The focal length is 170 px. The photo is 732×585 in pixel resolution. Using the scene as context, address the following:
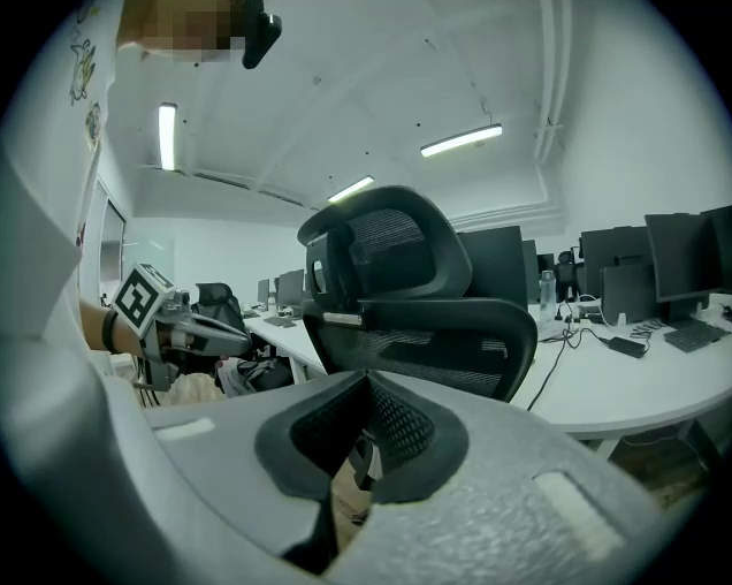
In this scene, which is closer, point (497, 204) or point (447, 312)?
point (447, 312)

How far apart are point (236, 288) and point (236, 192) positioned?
6.581ft

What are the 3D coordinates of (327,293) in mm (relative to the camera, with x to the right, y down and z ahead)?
(-56, 1, 251)

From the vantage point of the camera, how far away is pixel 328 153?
99.95 inches

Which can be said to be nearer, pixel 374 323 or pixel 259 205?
pixel 374 323

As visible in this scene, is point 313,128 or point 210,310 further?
point 313,128

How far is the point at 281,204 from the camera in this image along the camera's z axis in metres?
3.632

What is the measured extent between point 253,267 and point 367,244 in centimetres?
372.5

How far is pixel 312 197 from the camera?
380.7 cm

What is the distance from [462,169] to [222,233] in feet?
14.568

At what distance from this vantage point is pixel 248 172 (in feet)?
8.641

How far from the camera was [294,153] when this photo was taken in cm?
244.1

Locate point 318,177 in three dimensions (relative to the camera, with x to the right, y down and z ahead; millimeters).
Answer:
(-1002, -2380, 3156)

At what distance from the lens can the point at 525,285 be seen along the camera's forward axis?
0.455m

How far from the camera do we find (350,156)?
8.629ft

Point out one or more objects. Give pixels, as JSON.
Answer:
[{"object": "chair", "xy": [432, 333]}]

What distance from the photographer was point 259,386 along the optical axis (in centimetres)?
92.1

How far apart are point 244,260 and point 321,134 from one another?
269.1 cm
